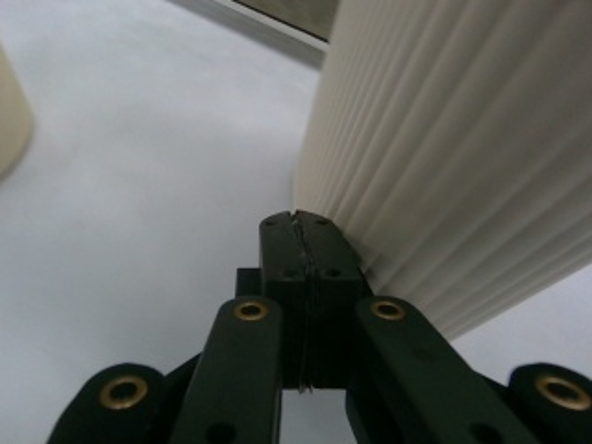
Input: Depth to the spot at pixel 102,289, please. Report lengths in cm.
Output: 12.9 cm
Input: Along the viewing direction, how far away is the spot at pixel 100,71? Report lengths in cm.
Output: 18.4 cm
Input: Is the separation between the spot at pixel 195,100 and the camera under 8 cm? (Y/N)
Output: N
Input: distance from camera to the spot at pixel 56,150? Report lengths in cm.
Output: 15.5 cm
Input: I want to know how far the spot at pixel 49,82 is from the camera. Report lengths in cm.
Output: 17.5 cm
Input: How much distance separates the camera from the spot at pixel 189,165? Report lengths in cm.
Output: 16.3 cm
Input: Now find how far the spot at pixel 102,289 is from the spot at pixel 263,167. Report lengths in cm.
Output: 7.9 cm
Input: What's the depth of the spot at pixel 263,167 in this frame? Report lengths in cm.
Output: 16.9 cm
